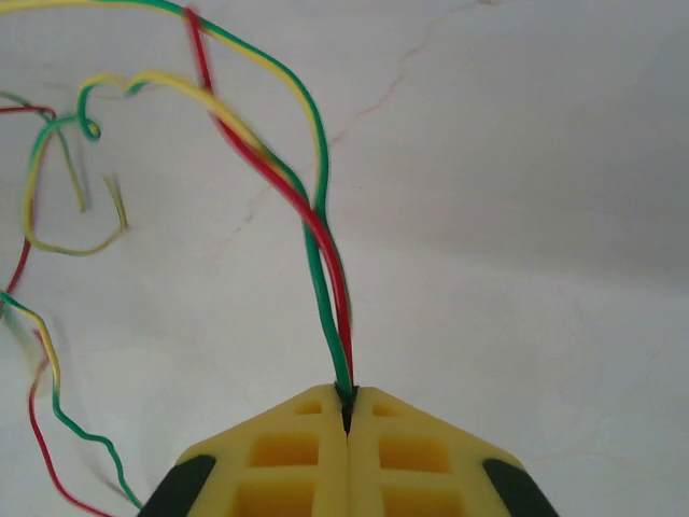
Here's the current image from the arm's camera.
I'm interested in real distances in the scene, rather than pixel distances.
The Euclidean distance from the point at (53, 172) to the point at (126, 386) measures 6.0 inches.
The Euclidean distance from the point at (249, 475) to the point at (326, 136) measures 7.4 inches.
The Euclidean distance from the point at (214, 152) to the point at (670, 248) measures 8.9 inches.
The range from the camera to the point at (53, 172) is 11.1 inches.
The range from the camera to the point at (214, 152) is 9.6 inches.
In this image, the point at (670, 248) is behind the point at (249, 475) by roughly 4.4 inches.
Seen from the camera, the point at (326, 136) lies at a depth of 8.8 inches.
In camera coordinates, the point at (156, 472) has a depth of 9.3 inches.
